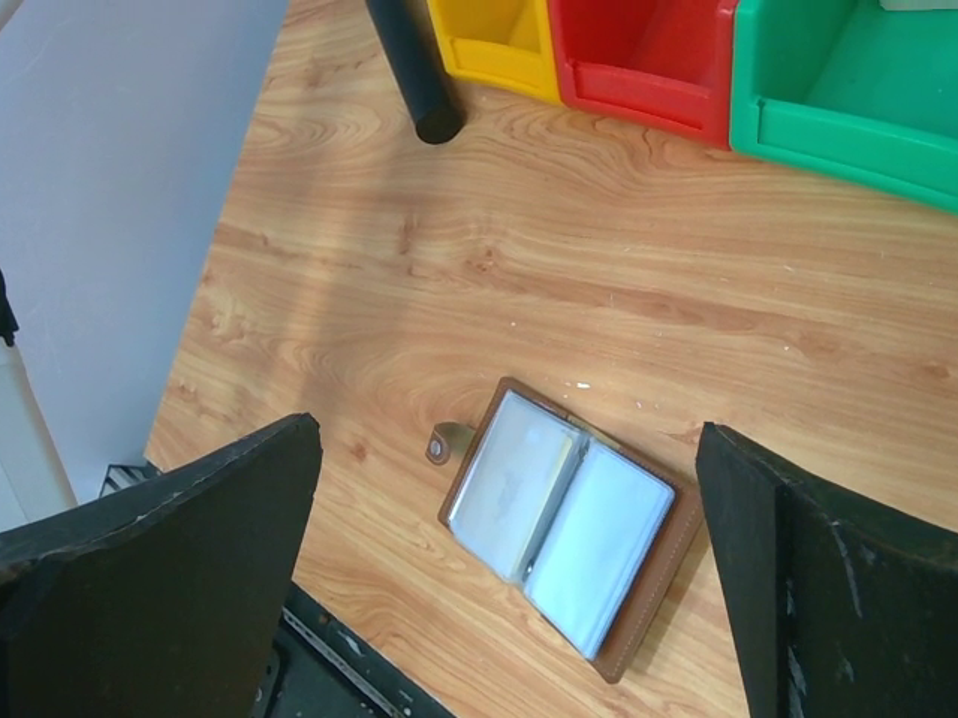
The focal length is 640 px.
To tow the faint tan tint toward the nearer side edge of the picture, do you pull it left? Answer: No.
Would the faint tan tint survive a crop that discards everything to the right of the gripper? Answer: No.
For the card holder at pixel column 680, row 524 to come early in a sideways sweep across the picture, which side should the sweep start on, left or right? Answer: Right.
